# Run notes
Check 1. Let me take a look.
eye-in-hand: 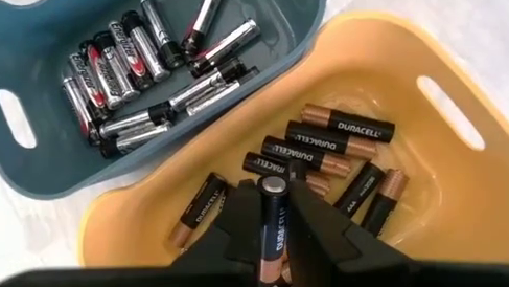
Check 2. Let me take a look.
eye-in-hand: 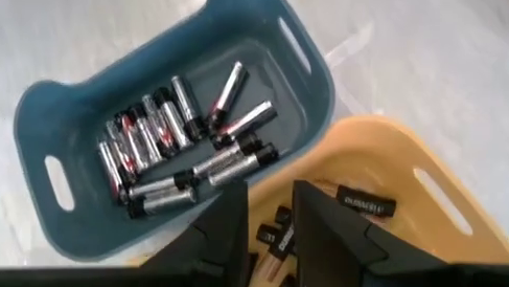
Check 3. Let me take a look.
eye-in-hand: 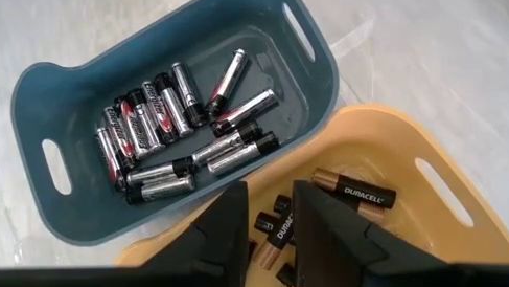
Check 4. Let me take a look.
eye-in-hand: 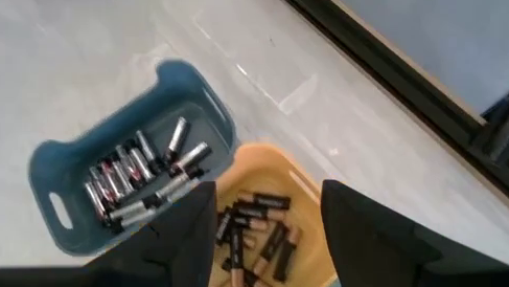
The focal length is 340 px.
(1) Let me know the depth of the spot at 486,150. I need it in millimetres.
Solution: 256 millimetres.
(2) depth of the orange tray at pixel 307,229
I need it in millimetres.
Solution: 268 millimetres.
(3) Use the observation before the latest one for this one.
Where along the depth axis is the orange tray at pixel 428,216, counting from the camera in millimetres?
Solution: 170 millimetres.
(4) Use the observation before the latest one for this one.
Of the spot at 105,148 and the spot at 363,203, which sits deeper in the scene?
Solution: The spot at 105,148.
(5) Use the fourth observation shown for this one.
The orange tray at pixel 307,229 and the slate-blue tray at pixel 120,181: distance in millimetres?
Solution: 168 millimetres.
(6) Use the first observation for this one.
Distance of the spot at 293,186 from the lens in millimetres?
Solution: 99 millimetres.
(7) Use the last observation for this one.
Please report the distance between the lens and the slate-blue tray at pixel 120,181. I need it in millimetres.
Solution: 295 millimetres.
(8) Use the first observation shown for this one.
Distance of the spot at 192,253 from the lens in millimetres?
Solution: 62 millimetres.
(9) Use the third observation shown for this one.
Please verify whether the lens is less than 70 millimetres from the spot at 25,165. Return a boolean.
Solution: False
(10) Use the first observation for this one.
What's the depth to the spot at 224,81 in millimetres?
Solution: 177 millimetres.
